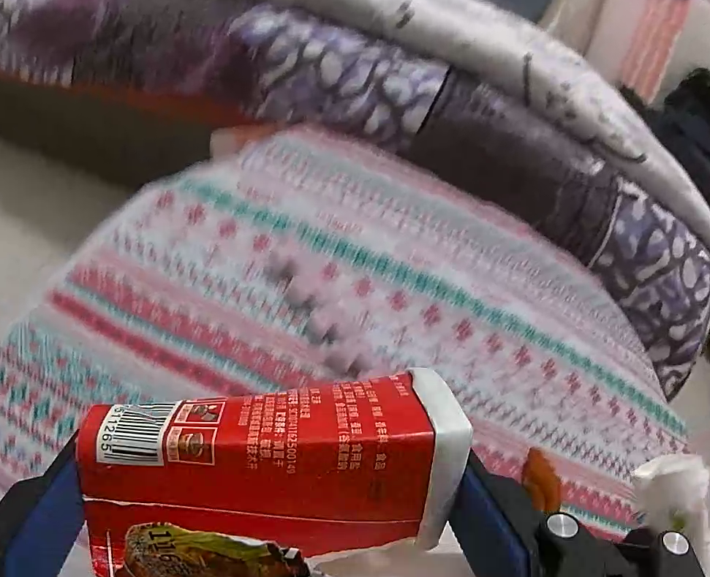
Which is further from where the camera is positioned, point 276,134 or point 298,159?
point 276,134

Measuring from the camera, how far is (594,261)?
0.520 metres

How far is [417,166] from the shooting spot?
51.2 cm

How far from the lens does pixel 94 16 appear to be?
0.495 meters

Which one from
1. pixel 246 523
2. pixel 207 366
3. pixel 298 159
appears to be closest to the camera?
pixel 246 523

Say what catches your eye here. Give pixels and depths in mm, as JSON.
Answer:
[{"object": "folded purple quilt", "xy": [276, 51], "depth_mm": 496}, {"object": "red food box", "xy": [276, 453], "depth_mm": 87}, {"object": "orange scrap", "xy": [542, 475], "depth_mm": 267}]

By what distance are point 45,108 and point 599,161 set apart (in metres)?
0.887

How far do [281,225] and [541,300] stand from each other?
0.252 meters

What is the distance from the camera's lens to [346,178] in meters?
0.440

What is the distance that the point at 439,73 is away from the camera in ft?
1.747

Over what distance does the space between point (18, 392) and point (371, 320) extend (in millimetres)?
240

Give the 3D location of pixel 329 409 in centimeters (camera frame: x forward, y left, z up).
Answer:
(10.1, 0.5, -2.8)

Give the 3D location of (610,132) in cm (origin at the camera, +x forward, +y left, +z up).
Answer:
(53.1, -36.6, 21.6)

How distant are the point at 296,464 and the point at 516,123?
20.83 inches

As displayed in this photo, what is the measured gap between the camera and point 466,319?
0.354m

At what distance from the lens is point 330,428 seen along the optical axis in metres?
0.094

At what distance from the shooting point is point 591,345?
399 mm

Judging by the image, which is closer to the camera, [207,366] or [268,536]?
[268,536]
